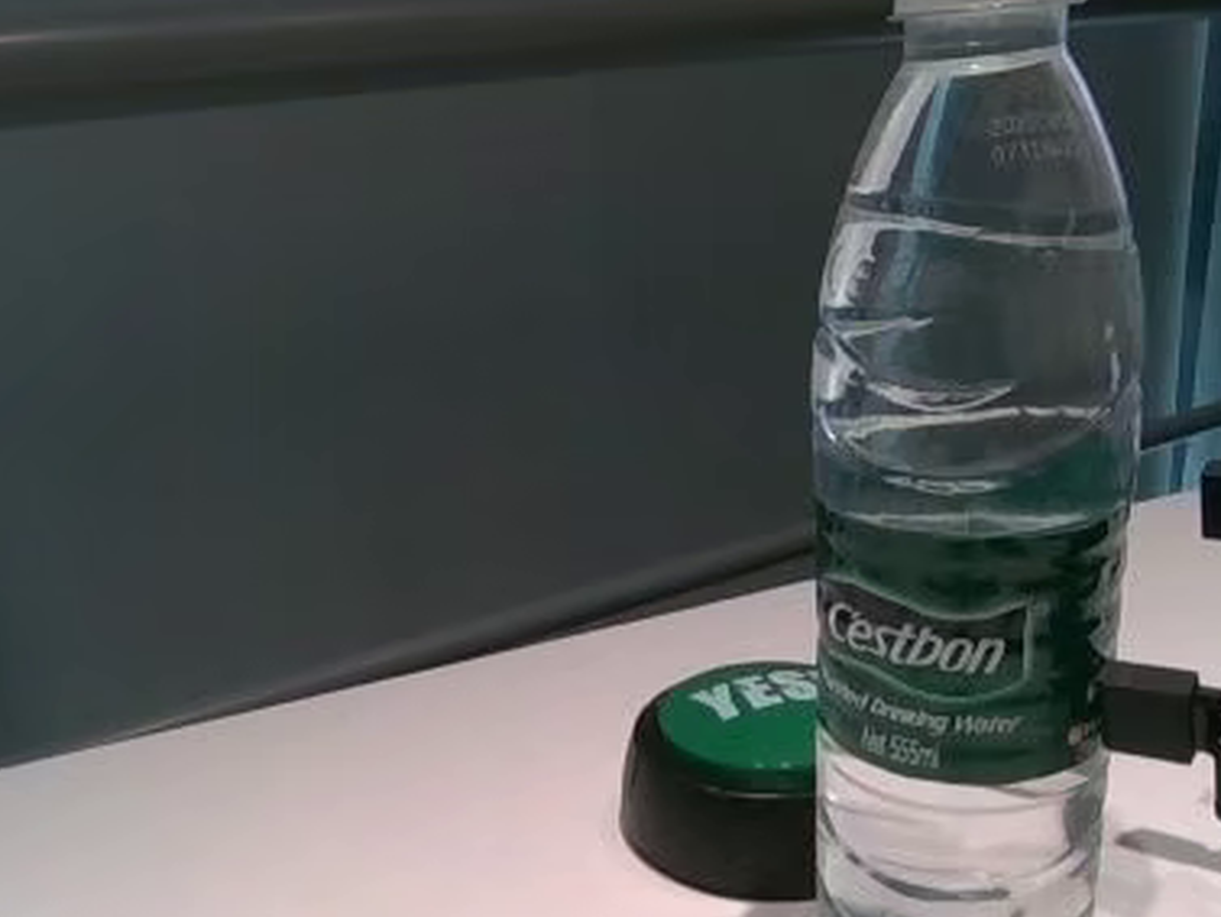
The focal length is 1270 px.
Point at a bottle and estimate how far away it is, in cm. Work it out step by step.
Position in the image: (976, 345)
Edge pixels: (814, 447), (1134, 458)
Size in the image = √((1134 − 814)² + (458 − 447)²) = 320 px
Physical size ≈ 5.7 cm
Depth = focal length × physical size ÷ size in the image = 1270 × 5.7 ÷ 320 = 22.6 cm
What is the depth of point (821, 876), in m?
0.295
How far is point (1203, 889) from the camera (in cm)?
32.4
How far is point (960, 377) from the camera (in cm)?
22.2
